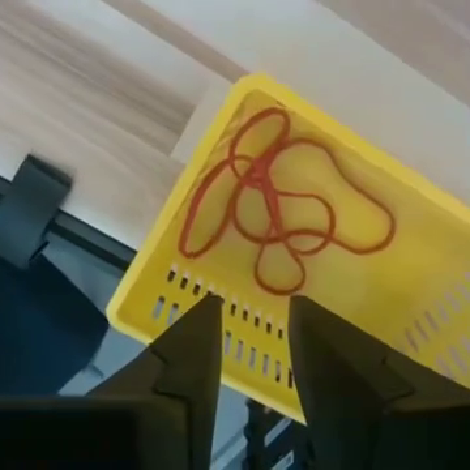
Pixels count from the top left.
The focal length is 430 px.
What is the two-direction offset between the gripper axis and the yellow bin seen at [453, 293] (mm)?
The sideways and vertical offset from the gripper's axis to the yellow bin seen at [453, 293] is 106 mm right and 43 mm down.
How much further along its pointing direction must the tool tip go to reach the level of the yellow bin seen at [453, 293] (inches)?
In the gripper's forward direction, the gap from the tips to the yellow bin seen at [453, 293] measures 3.5 in.
